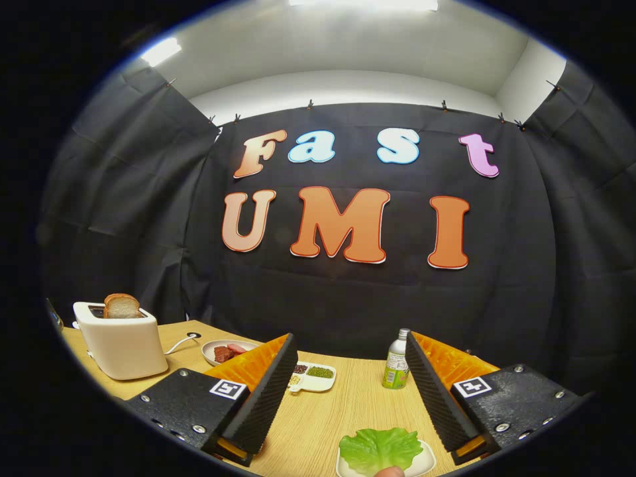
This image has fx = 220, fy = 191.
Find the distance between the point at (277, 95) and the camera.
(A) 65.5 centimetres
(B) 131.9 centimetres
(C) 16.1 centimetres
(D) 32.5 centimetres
B
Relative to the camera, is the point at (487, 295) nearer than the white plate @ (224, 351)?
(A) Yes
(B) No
B
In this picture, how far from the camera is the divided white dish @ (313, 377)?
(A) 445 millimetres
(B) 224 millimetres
A
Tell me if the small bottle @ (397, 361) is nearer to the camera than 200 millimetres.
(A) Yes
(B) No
B
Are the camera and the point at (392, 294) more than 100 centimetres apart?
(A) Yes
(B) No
B
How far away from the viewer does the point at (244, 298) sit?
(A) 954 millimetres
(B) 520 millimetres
A
